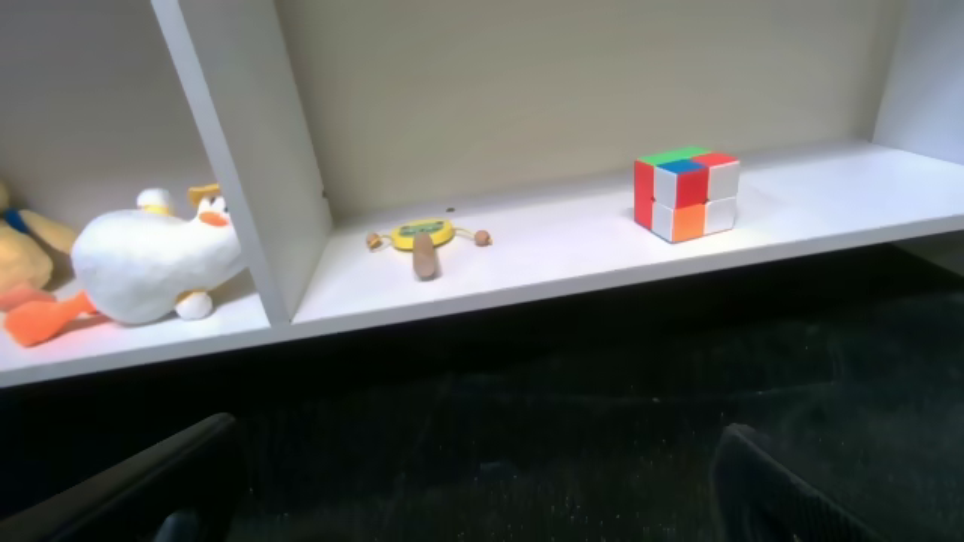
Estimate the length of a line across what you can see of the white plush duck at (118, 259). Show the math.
Actual size ≈ 7.3 cm
Opposite edges: (111, 212), (128, 322)
Size in pixels = sqrt((128 - 111)^2 + (322 - 212)^2) = 111 px
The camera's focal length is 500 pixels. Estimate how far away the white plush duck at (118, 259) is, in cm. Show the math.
Depth = focal length * actual size / size in pixels = 500 * 7.3 / 111 = 32.9 cm
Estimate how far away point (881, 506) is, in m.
0.244
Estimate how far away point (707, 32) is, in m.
0.441
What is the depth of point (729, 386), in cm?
32.7
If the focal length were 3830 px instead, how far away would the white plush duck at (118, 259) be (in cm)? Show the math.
Depth = focal length * actual size / size in pixels = 3830 * 7.3 / 111 = 251.9 cm
